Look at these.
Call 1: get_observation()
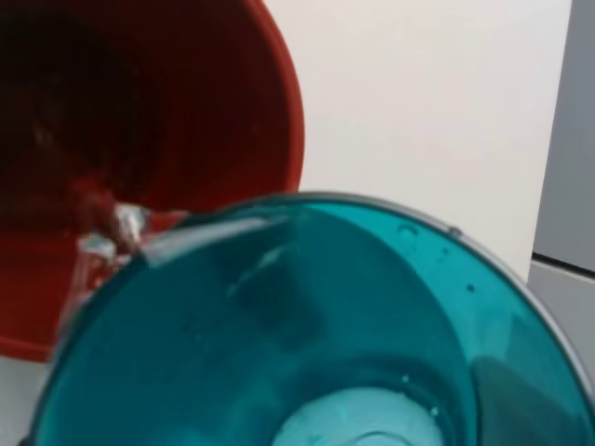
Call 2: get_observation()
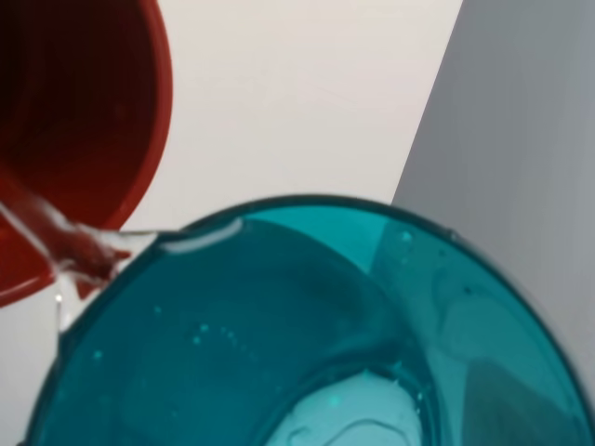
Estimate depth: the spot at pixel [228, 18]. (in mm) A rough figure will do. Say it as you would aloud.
Two hundred twelve millimetres.

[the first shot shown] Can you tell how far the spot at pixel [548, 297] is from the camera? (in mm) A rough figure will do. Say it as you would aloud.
Four hundred seventy-one millimetres.

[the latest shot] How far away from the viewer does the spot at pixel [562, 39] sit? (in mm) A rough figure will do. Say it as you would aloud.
Three hundred seventy millimetres.

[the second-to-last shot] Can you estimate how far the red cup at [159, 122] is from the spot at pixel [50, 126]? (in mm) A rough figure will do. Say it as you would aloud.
Thirty-one millimetres.

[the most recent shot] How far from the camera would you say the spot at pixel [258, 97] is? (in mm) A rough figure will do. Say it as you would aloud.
Two hundred thirty-four millimetres.

